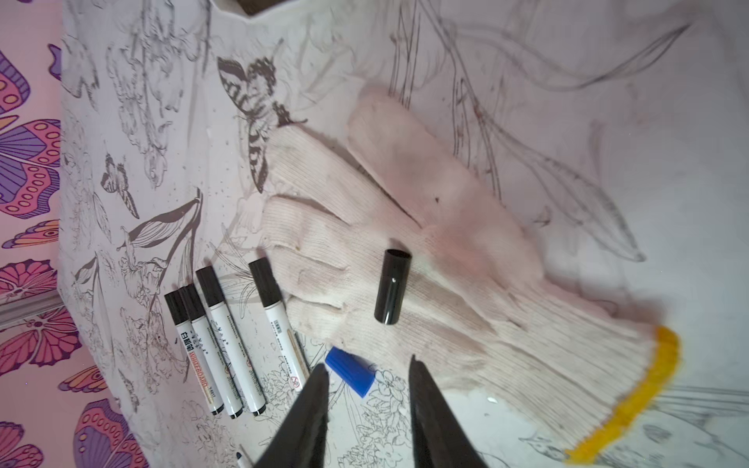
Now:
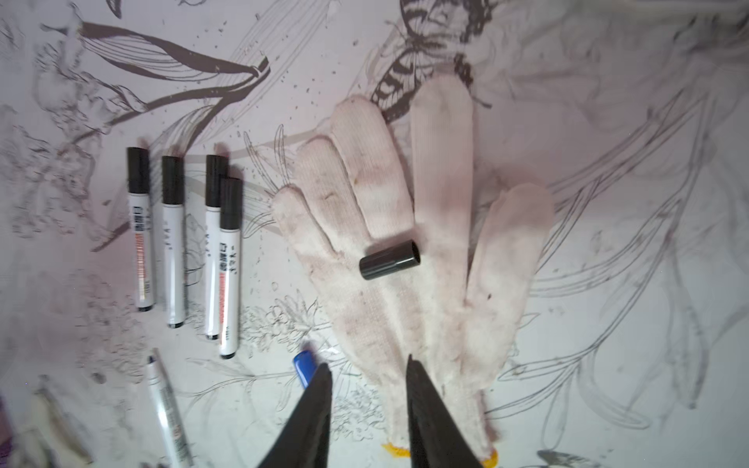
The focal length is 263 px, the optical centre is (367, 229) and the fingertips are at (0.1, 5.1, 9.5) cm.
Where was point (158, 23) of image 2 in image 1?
[152, 208]
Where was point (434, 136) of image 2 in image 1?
[300, 167]
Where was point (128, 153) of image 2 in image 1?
[165, 298]
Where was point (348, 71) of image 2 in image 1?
[232, 162]
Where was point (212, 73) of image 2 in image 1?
[182, 217]
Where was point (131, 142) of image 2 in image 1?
[169, 290]
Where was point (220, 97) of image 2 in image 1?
[191, 229]
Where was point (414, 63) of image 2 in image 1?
[257, 129]
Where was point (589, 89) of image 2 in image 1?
[349, 59]
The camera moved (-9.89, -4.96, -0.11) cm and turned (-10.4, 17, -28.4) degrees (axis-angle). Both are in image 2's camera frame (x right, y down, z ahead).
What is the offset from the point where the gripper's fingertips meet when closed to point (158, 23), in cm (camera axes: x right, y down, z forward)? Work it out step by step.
Match in image 1: (152, 208)
Lens distortion: small
Corrected for the turn = (152, 208) rotated by (10.4, -17, 28.4) degrees = (21, -34)
Shift in x = 21 - 158 = -137 px
Pixels from centre = 21 - 367 = -346 px
Depth = (focal length * move right - pixels from centre * move ahead) / shift = (263 * (-9.89) - (-346) * (-0.11)) / (-137) = (-2601.07 - 38.06) / (-137) = -2639.13 / (-137) = 19.3 cm
Right of the camera ≈ -15.4 cm
Down from the camera ≈ -14.1 cm
From the fingertips = (right, down, depth) - fingertips = (-15.4, -14.1, 19.3) - (0.1, 5.1, 9.5) = (-15.5, -19.2, 9.8) cm
Would closing now pinch that exact spot? no
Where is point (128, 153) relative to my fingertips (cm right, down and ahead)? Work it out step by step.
Match in image 1: (165, 298)
Lens distortion: small
Corrected for the turn = (165, 298) rotated by (10.4, -17, 28.4) degrees = (-1, 100)
Shift in x = -1 - 128 = -129 px
Pixels from centre = -1 - 367 = -368 px
Depth = (focal length * move right - pixels from centre * move ahead) / shift = (263 * (-9.89) - (-368) * (-0.11)) / (-129) = (-2601.07 - 40.48) / (-129) = -2641.55 / (-129) = 20.5 cm
Right of the camera ≈ -18.7 cm
Down from the camera ≈ -5.5 cm
From the fingertips = (right, down, depth) - fingertips = (-18.7, -5.5, 20.5) - (0.1, 5.1, 9.5) = (-18.8, -10.6, 11.0) cm
Would closing now pinch that exact spot? no
